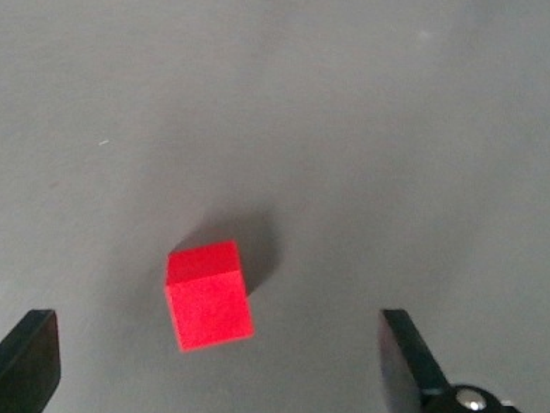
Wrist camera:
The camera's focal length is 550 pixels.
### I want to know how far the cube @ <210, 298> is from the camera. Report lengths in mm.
242 millimeters

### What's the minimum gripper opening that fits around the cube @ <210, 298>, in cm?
3.5 centimeters

